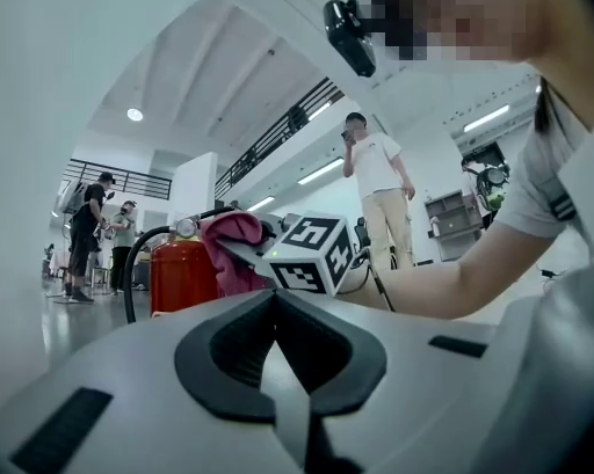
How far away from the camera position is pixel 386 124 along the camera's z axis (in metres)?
2.33

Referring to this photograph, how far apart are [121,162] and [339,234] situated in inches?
262.77

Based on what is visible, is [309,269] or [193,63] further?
[193,63]

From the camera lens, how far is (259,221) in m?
0.27

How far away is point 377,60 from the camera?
4.704 feet

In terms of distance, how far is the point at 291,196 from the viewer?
453.5cm

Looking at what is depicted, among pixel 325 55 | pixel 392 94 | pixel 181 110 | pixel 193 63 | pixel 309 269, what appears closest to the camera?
pixel 309 269

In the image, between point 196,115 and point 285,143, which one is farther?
point 196,115

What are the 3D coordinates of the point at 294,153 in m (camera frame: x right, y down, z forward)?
(-0.031, -1.496, 2.907)

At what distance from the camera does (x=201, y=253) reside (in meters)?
0.25

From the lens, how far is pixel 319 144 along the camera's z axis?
8.956ft

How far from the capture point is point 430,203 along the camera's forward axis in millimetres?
2442

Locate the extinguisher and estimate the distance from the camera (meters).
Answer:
(171, 274), 0.214 meters

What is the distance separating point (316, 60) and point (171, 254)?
220.0 cm

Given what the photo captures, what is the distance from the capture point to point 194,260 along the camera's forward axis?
0.779ft

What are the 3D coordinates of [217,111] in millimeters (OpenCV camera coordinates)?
(-2552, -4074, 4440)

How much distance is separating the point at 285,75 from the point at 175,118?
4090 millimetres

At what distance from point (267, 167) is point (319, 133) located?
140.8cm
